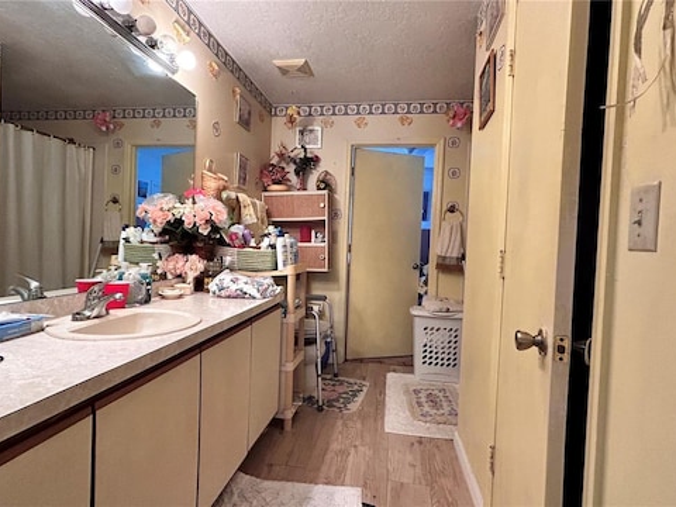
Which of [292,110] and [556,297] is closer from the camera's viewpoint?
[556,297]

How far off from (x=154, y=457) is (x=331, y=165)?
109 inches

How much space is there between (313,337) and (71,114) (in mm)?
1905

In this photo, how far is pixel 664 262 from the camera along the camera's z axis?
0.56 m

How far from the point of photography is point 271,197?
10.4ft

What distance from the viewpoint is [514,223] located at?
1219mm

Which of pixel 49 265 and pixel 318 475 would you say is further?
pixel 318 475

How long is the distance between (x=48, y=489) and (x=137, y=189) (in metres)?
1.35

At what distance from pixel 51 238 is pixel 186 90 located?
1086 millimetres

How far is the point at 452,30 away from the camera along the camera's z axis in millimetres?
2126

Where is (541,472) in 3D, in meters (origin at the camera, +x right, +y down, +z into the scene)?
(0.45, 0.48, 0.82)

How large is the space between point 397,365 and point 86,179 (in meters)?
2.82

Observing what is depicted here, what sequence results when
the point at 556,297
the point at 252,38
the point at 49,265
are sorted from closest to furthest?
the point at 556,297, the point at 49,265, the point at 252,38

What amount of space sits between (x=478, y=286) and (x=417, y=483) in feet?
3.19

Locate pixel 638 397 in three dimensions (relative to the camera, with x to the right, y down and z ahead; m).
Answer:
(0.49, 0.23, 0.61)

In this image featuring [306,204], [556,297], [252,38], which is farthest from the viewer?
[306,204]

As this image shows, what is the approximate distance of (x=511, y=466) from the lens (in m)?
1.10

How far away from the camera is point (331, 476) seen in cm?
178

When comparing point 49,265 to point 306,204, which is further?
point 306,204

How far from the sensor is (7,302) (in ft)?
3.74

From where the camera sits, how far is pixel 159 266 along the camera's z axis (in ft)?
6.13

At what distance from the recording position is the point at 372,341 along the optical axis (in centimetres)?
349

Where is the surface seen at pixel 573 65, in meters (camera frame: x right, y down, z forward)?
(0.45, -0.36, 0.71)
